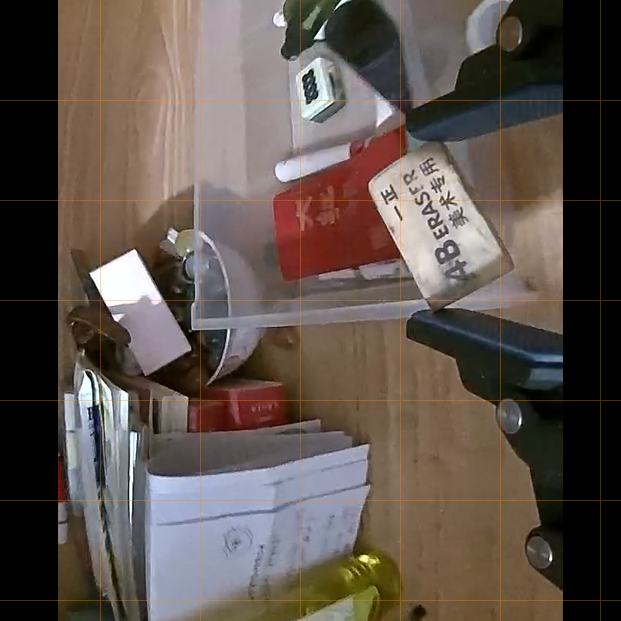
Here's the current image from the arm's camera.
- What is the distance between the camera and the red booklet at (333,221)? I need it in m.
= 0.252
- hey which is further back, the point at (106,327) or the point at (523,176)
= point at (106,327)
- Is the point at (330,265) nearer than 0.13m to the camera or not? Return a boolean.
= False
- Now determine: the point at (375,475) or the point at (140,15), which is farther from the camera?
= point at (140,15)
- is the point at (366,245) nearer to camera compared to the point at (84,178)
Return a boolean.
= True
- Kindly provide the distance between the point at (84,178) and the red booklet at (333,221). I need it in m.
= 0.203
